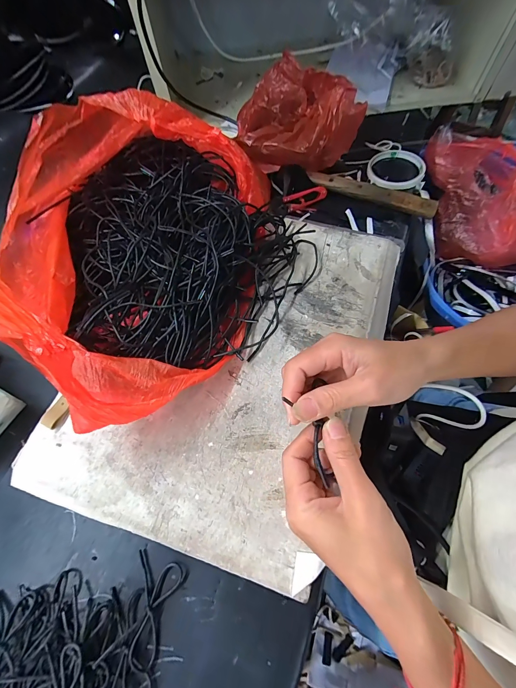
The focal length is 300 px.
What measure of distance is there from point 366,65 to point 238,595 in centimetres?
78.9

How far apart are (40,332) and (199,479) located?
0.180 metres

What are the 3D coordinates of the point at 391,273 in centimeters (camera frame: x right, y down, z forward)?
(17.0, -9.0, 37.8)

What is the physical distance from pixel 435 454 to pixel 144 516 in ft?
0.978

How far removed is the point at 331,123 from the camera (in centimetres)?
39.2

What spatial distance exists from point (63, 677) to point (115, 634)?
0.127 feet

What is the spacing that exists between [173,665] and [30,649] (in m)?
0.115

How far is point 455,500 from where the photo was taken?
290 millimetres

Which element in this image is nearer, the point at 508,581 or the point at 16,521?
the point at 508,581

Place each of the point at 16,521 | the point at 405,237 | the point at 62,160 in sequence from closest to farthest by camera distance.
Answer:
the point at 16,521 < the point at 62,160 < the point at 405,237

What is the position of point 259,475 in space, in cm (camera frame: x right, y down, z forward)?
(0.2, 12.2, 27.5)

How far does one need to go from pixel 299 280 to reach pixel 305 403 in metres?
0.200

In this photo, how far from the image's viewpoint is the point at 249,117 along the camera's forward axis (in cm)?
51.1

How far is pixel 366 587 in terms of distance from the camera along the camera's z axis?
0.559 ft

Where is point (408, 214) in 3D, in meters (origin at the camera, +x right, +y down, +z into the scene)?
(0.220, -0.189, 0.434)

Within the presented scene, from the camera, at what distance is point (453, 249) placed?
59.8cm

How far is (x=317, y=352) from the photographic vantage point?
218 millimetres

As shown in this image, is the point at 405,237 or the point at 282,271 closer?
the point at 282,271

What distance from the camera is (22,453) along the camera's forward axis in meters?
0.294

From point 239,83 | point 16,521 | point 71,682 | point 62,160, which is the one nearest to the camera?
point 71,682

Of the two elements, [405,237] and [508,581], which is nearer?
[508,581]

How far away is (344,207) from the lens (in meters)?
0.441

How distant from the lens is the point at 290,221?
408mm
